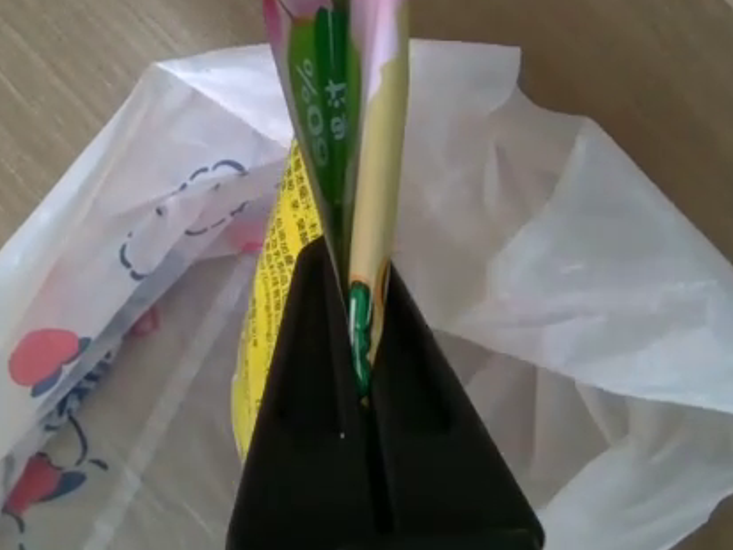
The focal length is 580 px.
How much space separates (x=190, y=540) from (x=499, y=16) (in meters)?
0.284

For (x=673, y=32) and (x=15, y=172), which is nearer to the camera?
(x=15, y=172)

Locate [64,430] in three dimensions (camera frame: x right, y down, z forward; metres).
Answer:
(-0.134, 0.069, 0.241)

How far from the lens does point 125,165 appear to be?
0.184m

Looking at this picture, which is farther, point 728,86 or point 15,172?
point 728,86

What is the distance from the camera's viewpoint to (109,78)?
24.3cm

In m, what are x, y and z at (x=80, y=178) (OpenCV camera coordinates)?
(-0.092, -0.031, 0.177)

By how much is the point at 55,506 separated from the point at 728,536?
312 mm

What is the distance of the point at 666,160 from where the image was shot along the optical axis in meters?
0.306

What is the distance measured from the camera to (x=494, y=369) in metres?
0.282

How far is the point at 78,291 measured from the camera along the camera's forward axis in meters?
0.200

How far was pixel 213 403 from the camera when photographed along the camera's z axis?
24.6 cm

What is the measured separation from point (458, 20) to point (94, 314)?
219mm

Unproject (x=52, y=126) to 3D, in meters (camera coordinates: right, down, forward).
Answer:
(-0.136, -0.065, 0.238)

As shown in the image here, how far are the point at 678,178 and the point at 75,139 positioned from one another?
0.285 metres

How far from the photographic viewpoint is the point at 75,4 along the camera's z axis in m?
0.243

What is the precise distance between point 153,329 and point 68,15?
144mm

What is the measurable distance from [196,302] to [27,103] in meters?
0.114

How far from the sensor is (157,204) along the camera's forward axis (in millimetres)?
203

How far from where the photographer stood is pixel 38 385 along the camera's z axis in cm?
21.0
